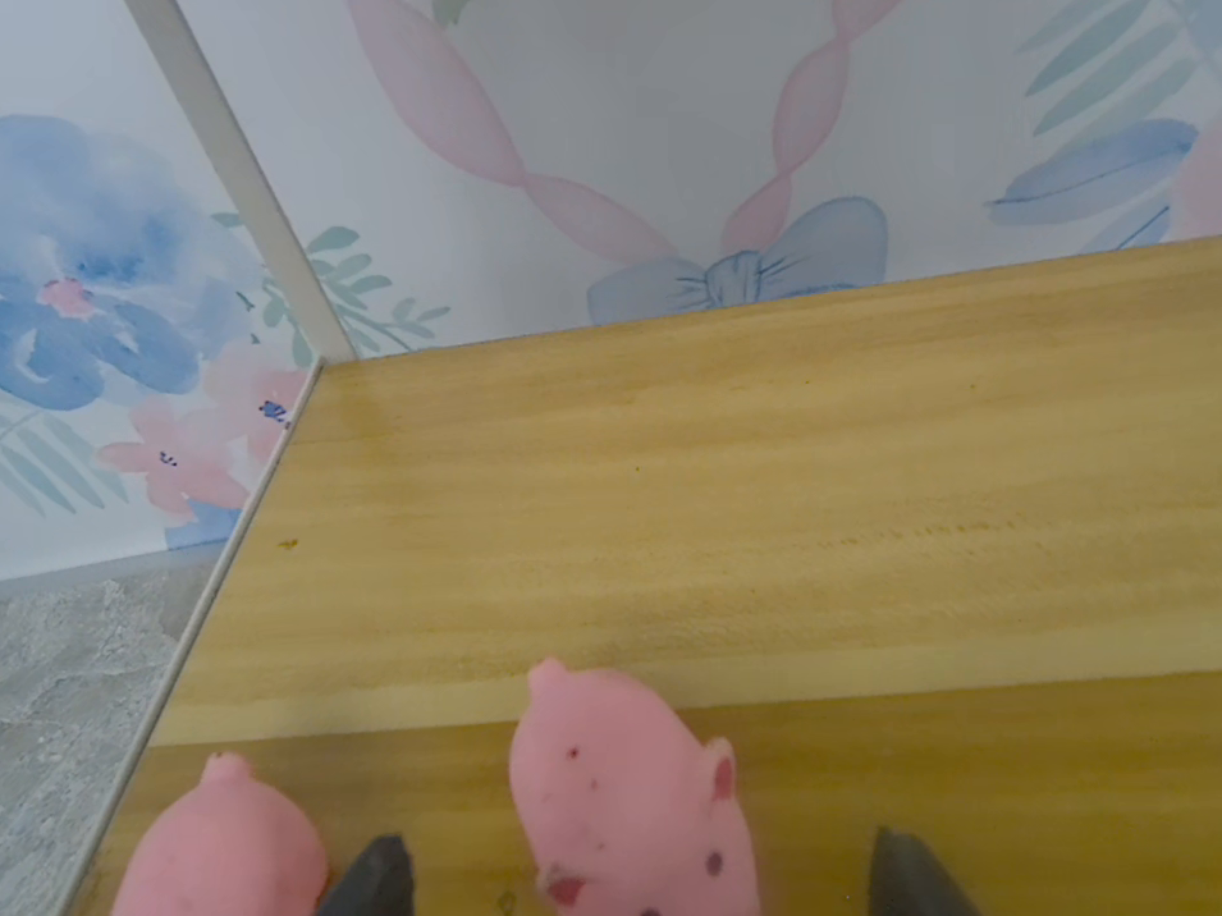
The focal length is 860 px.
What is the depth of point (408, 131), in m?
0.358
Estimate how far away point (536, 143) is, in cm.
36.4
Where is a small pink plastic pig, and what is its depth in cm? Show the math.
Pixel: (627, 806)
Endpoints: (533, 851), (739, 808)
Span in pixels = √((739 − 533)² + (851 − 808)²) = 210 px
Real span ≈ 3.0 cm
Depth = focal length × real span ÷ span in pixels = 860 × 3.0 ÷ 210 = 12.3 cm
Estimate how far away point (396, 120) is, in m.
0.355
